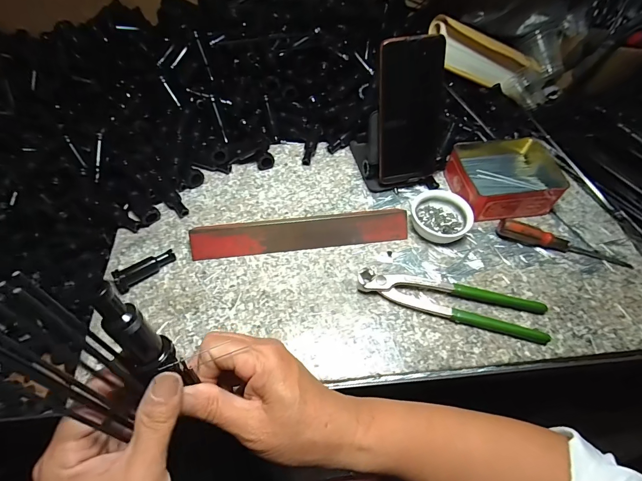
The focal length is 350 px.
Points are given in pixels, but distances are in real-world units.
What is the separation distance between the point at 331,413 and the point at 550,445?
6.75 inches

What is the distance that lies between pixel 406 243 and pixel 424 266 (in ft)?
0.118

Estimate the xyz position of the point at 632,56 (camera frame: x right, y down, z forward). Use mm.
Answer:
(512, -303, 569)

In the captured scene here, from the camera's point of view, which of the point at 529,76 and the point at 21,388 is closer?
the point at 21,388

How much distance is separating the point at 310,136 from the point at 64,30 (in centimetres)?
44.5

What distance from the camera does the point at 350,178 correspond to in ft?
1.632

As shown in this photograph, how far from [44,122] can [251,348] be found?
0.484 metres

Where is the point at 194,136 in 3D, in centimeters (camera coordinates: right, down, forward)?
(-18.1, -14.9, 49.4)

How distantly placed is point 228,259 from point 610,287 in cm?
44.4

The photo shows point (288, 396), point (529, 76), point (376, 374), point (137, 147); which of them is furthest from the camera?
point (529, 76)

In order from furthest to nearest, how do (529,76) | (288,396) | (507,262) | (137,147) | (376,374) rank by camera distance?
(529,76) → (137,147) → (507,262) → (376,374) → (288,396)

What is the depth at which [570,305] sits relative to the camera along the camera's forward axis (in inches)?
15.13

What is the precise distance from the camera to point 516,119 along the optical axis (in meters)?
0.529

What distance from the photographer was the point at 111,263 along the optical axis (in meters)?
0.406

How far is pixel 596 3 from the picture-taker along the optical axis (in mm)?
562

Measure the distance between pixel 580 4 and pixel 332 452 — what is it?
764mm

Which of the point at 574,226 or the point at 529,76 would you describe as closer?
the point at 574,226

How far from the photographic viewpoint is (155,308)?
0.376m

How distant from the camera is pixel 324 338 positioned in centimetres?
35.6

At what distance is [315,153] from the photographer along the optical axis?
0.526 m

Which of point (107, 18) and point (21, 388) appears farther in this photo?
point (107, 18)

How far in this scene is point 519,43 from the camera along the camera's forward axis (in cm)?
63.0

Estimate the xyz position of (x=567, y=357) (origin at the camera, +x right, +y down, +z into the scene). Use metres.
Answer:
(0.250, 0.119, 0.351)
